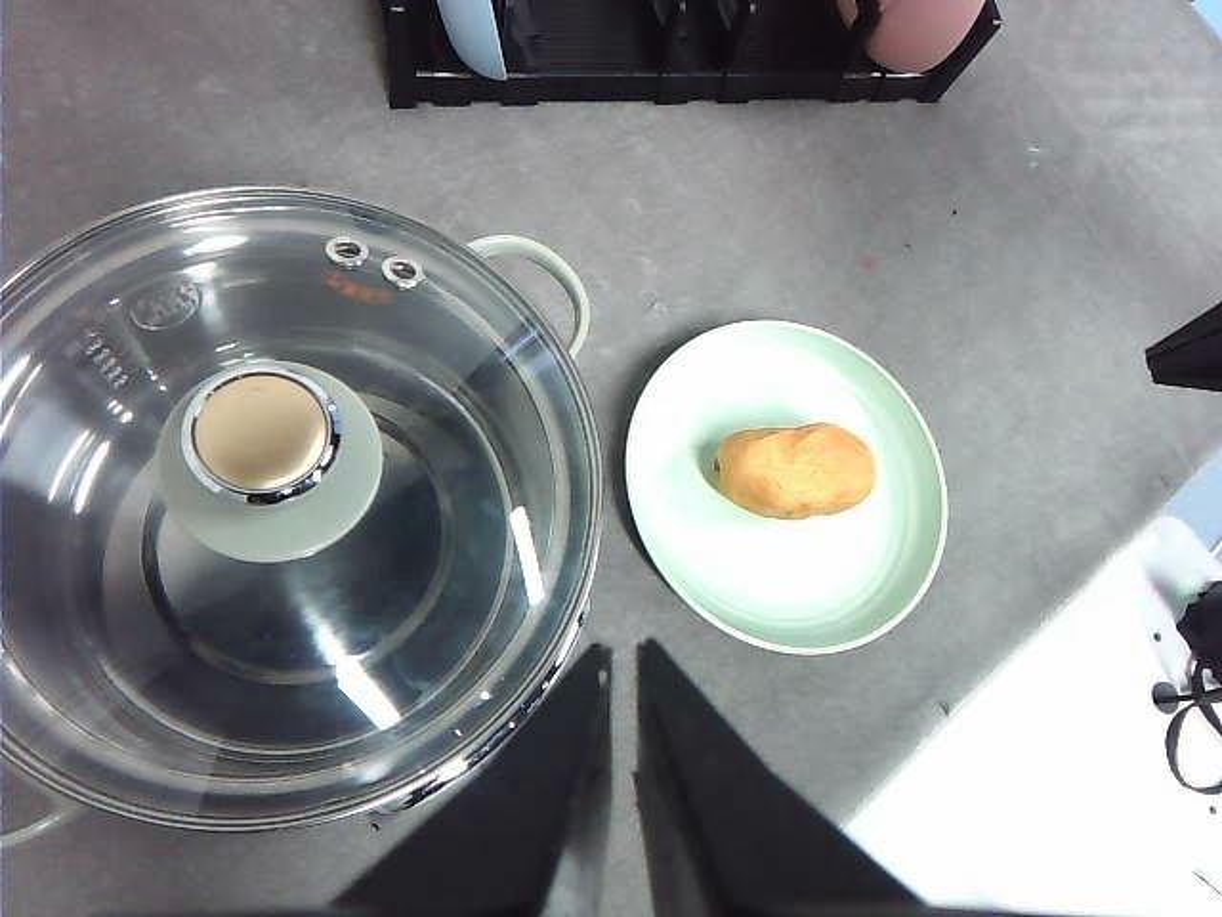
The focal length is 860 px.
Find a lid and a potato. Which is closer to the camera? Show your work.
Lid: pixel (298, 453), depth ≈ 27.4 cm
Potato: pixel (783, 472), depth ≈ 47.6 cm
Depths: 27.4 < 47.6
Answer: lid
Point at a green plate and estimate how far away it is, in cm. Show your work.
Pixel: (821, 583)
Edges: (786, 323), (786, 652)
Apparent span = 652 − 323 = 329 px
True span ≈ 20.3 cm
Depth = focal length × true span ÷ apparent span = 860 × 20.3 ÷ 329 = 53.1 cm
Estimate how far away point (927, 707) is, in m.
0.511
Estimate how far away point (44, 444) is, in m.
0.342
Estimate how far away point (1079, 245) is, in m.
0.660
